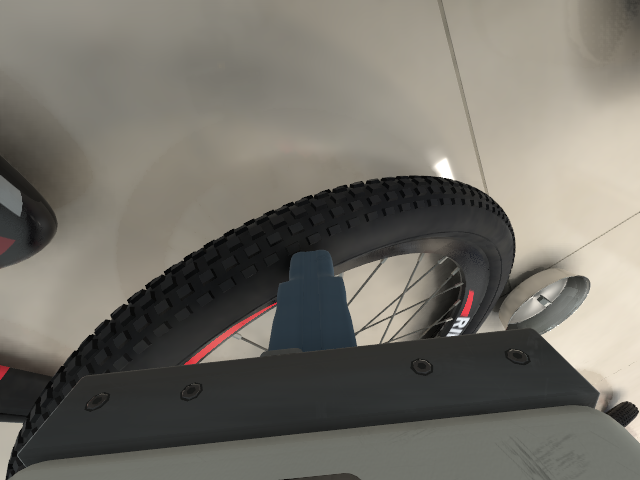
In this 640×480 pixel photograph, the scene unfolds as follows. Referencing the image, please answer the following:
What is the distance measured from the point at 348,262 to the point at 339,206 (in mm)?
47

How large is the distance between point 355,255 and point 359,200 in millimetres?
33

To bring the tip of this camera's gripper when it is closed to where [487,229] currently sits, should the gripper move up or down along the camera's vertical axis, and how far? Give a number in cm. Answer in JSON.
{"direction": "up", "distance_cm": 2.3}

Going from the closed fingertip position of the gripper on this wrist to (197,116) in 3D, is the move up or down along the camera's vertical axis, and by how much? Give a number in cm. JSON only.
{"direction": "up", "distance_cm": 11.1}

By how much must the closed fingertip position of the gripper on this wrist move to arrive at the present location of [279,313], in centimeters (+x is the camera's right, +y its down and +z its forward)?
(-1.1, 1.2, -5.2)

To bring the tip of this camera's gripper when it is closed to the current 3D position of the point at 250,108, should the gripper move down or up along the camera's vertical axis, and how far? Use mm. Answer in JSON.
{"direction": "up", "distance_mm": 120}

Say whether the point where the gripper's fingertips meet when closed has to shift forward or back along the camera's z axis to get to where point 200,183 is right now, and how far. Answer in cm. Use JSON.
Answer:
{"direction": "forward", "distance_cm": 10.7}

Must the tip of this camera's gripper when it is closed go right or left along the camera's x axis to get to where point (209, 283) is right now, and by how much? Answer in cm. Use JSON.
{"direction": "left", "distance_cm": 5.2}

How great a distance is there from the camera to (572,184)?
1.329 ft

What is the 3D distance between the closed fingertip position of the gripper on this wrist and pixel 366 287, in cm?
26.0

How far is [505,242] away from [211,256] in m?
0.273

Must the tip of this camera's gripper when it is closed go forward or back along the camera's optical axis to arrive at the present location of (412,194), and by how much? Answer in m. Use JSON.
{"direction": "forward", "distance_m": 0.034}

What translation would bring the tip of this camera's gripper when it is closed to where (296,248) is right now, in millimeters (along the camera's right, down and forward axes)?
(-9, -10, 1)

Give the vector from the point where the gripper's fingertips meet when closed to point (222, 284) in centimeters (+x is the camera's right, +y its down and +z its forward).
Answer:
(-4.5, 0.8, -0.7)

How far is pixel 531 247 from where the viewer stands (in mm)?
461

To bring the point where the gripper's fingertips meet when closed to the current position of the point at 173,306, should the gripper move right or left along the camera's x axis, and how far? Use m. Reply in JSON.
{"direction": "left", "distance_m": 0.070}

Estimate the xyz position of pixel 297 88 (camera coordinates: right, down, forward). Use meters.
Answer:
(-0.018, -0.122, 0.248)

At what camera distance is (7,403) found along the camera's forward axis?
11.81 inches

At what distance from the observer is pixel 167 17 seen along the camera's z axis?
0.664 ft

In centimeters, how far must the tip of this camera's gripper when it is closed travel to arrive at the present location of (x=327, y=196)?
4.8
